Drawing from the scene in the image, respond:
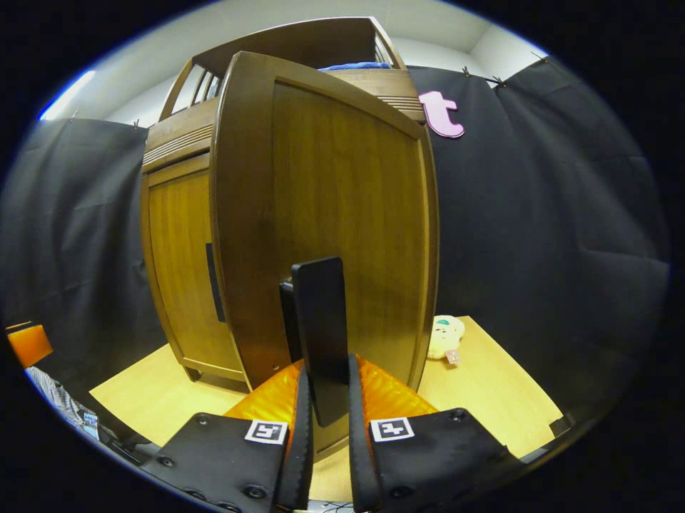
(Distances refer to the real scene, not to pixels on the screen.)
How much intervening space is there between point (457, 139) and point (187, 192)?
105.5cm

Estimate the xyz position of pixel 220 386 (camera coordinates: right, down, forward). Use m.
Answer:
(-0.339, 0.420, 0.480)

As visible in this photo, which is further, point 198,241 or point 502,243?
point 502,243

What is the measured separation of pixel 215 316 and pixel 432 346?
2.082ft

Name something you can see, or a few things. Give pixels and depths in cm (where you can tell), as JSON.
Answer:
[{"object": "small plush toy", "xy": [445, 336], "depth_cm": 66.3}, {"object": "table", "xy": [496, 399]}]

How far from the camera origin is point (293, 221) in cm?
15.0

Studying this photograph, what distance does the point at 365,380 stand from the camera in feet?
0.364

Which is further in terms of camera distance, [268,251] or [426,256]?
[426,256]

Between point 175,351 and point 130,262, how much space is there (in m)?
0.756

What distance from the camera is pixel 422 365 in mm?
370

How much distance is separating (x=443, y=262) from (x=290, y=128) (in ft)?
3.101

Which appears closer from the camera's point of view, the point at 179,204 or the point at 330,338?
the point at 330,338

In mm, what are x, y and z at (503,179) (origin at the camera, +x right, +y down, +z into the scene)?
(750, -407, 807)

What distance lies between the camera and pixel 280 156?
13.9 centimetres

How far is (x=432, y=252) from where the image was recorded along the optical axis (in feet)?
1.049

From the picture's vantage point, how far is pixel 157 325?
83.2cm

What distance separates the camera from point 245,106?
0.367 feet

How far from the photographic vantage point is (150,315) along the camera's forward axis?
2.682 feet
